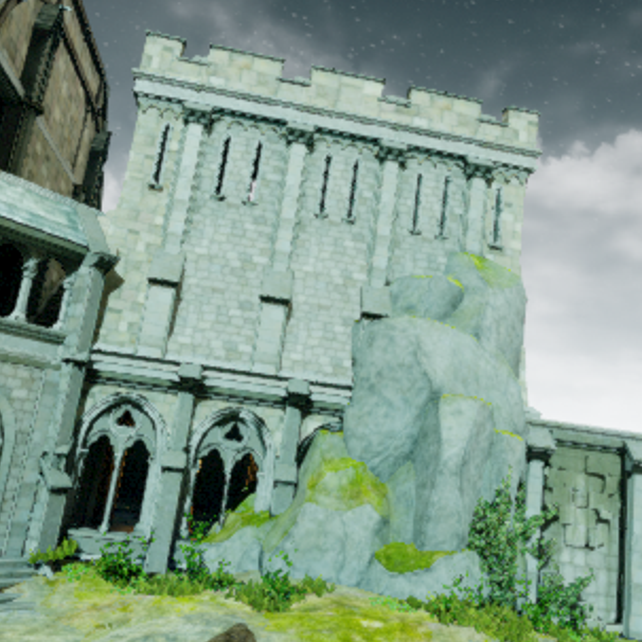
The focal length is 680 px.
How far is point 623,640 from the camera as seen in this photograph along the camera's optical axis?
20.3m

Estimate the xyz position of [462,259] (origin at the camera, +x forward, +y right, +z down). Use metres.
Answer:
(22.26, 4.75, -2.07)

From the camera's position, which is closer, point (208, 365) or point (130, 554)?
point (130, 554)

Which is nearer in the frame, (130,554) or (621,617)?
(130,554)

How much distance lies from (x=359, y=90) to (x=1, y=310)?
14250 mm

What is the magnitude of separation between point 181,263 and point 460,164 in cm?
1016

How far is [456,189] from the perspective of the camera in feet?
75.9

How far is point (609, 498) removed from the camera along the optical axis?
21.5m

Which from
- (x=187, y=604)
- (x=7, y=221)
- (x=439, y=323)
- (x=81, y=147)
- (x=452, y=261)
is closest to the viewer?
(x=187, y=604)

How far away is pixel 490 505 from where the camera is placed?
60.5 feet

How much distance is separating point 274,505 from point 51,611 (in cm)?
619

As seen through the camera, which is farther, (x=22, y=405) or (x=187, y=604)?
(x=22, y=405)

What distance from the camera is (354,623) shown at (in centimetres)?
1473

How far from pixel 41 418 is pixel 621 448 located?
692 inches

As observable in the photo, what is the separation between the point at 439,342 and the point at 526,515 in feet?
19.5

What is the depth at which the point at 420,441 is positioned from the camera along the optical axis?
762 inches

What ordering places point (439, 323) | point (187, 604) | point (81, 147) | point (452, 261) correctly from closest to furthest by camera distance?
point (187, 604) → point (439, 323) → point (452, 261) → point (81, 147)

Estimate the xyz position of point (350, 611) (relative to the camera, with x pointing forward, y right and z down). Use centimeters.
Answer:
(1553, 71, 648)

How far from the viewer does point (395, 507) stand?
19.2 metres

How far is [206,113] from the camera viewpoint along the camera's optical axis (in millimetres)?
21771

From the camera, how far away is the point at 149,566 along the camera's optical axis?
752 inches

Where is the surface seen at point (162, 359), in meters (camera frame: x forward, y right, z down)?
(20.15, -4.62, 1.08)

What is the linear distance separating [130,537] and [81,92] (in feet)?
66.3
